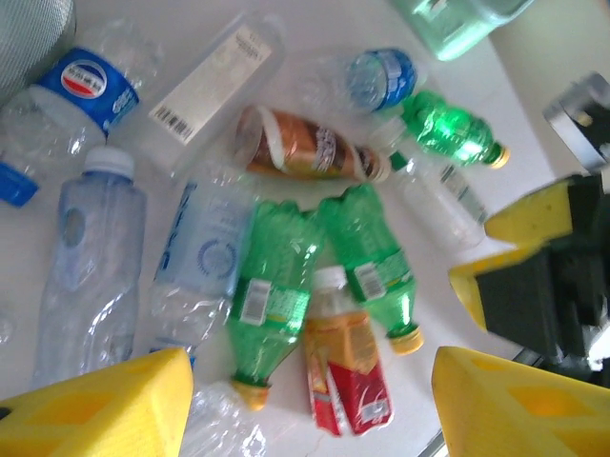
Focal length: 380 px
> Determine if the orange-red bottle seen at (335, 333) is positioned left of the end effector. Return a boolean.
False
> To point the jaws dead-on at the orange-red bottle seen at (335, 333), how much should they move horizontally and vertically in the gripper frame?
Right by 2.1 cm, down by 13.2 cm
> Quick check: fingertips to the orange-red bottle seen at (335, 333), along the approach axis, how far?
16.2 cm
